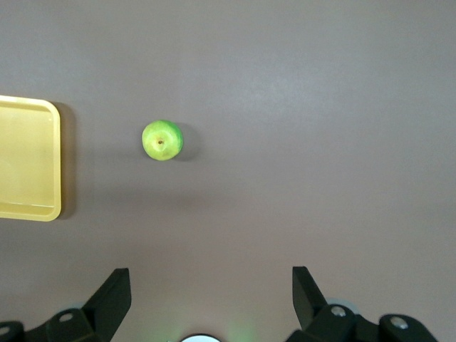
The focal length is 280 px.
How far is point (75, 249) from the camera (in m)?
0.652
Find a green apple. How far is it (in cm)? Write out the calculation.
Position in the image: (162, 135)
Edges: (156, 121), (169, 159)
Size in the image = √((169 − 156)² + (159 − 121)²) = 40 px
Physical size ≈ 7.8 cm
Depth = focal length × physical size / size in the image = 280 × 7.8 / 40 = 54.6 cm
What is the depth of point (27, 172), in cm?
61.3
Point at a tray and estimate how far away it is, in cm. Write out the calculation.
Position in the image: (29, 120)
Edges: (30, 99), (30, 219)
Size in the image = 219 − 99 = 120 px
Physical size ≈ 26.0 cm
Depth = focal length × physical size / size in the image = 280 × 26.0 / 120 = 60.7 cm
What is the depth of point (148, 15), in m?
0.553
